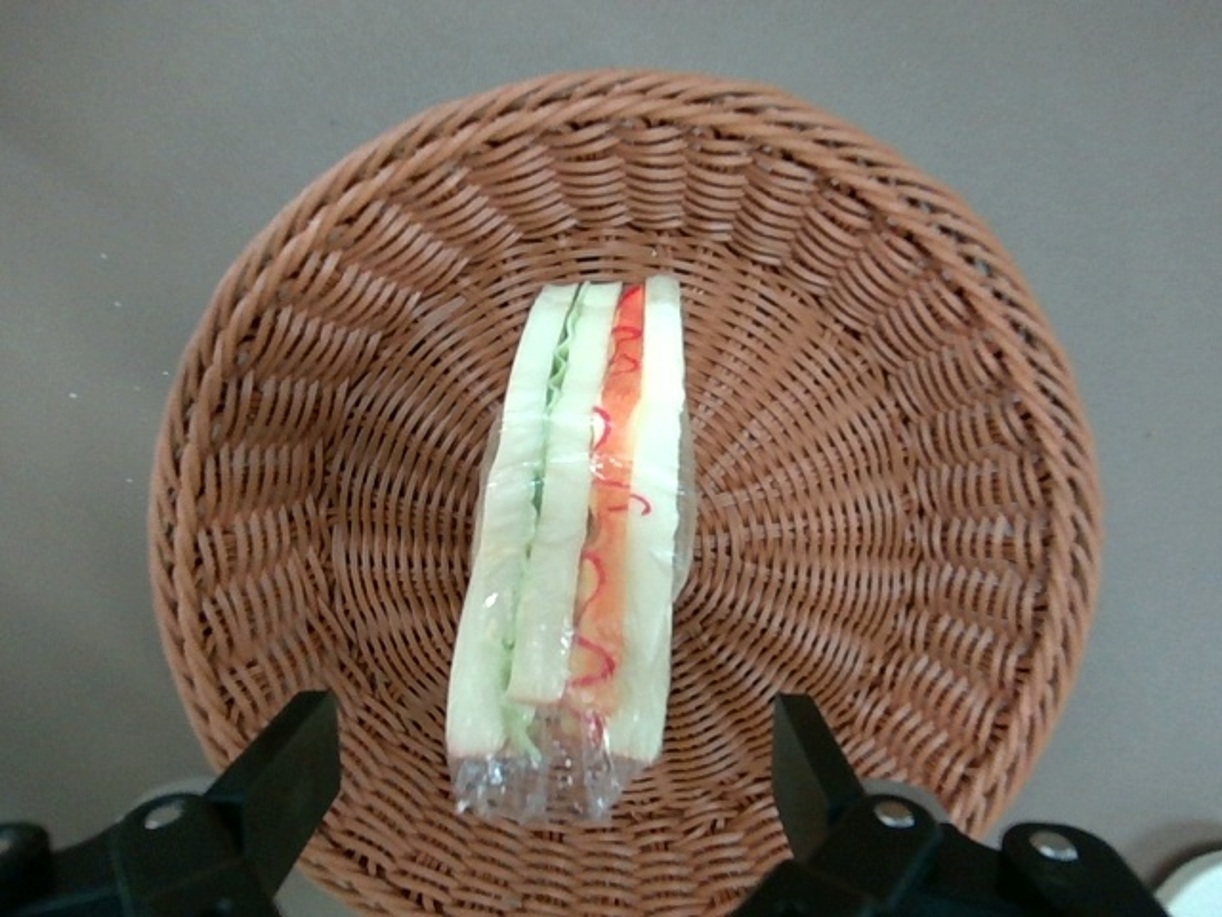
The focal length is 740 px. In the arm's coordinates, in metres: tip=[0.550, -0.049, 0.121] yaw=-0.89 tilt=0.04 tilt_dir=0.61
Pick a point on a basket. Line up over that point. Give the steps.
Basket: pixel (900, 480)
Spot straight below the gripper: (561, 705)
Error right in the picture ≈ 0.117 m
Error up in the picture ≈ 0.033 m
Picture right, in the arm's axes = (cos(yaw), sin(yaw)) = (cos(-0.89), sin(-0.89)) = (0.629, -0.777)
Picture up, in the arm's axes = (-sin(yaw), cos(yaw)) = (0.777, 0.629)
Move = error right · picture right + error up · picture up = 0.117 · (0.629, -0.777) + 0.033 · (0.777, 0.629) = (0.099, -0.070) m
Target = tip + move = (0.550, -0.049) + (0.099, -0.070) = (0.649, -0.119) m
Length of the move = √(0.099² + (-0.070)²) = 0.121 m
Lined up before the move (within 0.02 m)? 0.121 ≥ 0.02, so no
